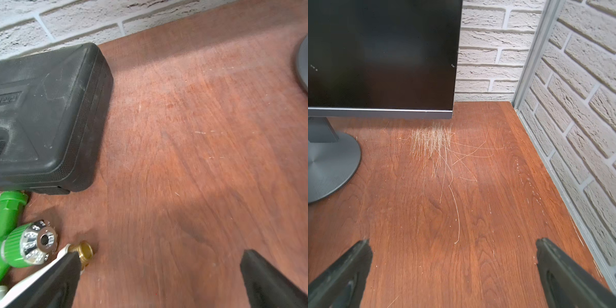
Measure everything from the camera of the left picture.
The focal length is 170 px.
Relative to my gripper, is the green hose fitting at pixel (7, 240) on the left or the right?
Left for the green hose fitting at pixel (7, 240).

how far in front of the tool tip is the green hose fitting at pixel (7, 240), along the approach
(Unit: cm)
That'd be 4.4 centimetres.

Give the lateral move that would center the gripper on the black plastic case at pixel (13, 111). (Unit: cm)
16.8 centimetres left, approximately.

How far is it, along the gripper's heading, from the fingertips to the black plastic case at pixel (13, 111) (cm)?
13.0 centimetres forward.

